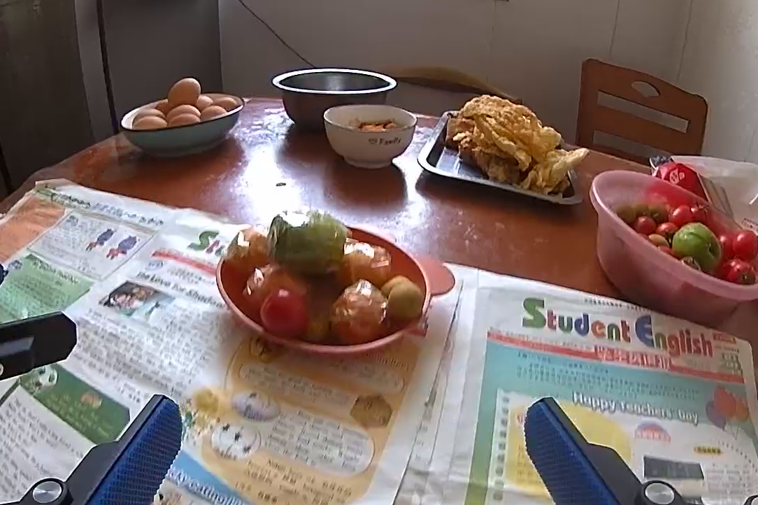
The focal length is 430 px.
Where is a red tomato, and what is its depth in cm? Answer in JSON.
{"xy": [285, 310], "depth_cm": 24.9}
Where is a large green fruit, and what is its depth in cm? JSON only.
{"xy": [693, 240], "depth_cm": 27.0}
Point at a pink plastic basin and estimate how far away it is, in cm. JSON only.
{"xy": [650, 278], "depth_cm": 29.0}
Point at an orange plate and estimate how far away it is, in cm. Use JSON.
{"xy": [425, 272], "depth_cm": 30.8}
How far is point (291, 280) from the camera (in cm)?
27.9
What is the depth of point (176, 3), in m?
0.93
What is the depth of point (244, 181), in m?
0.48
